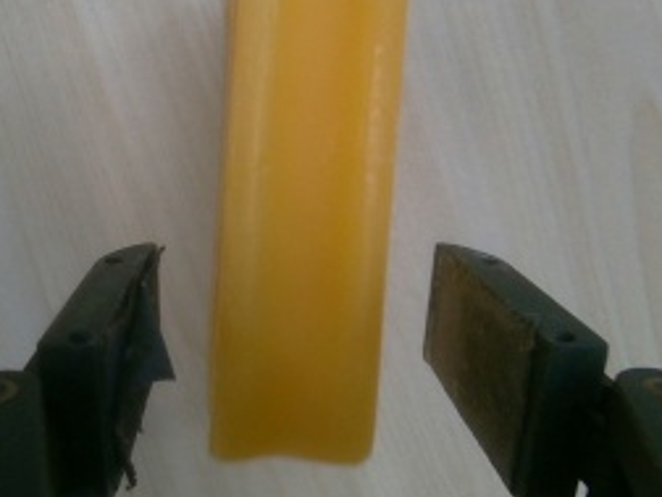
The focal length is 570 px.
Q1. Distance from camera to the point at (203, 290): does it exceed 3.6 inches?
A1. yes

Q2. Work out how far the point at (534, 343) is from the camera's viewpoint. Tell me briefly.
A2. About 3.0 inches.

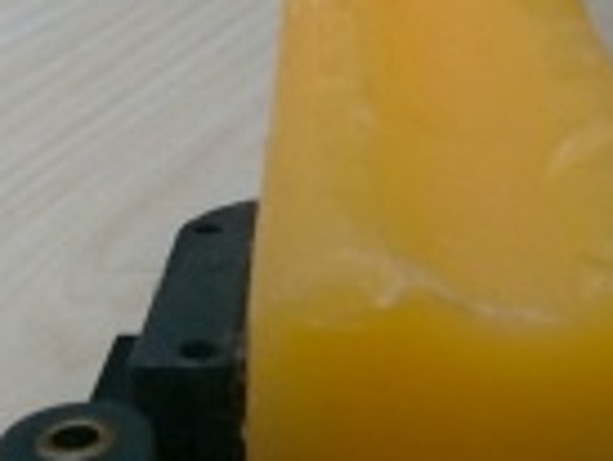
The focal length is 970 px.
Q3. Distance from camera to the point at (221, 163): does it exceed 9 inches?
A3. yes

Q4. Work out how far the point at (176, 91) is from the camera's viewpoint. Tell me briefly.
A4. About 12.9 inches.

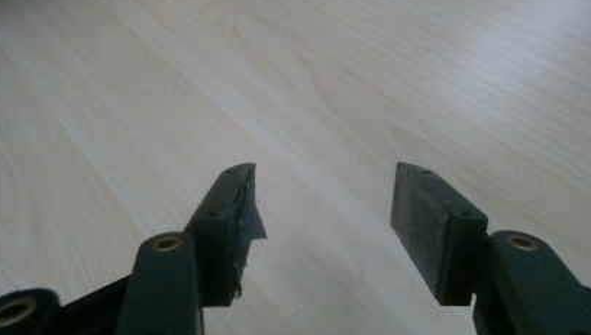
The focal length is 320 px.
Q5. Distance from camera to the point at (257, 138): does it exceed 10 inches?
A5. no

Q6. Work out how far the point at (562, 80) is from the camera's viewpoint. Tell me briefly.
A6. About 8.5 inches.

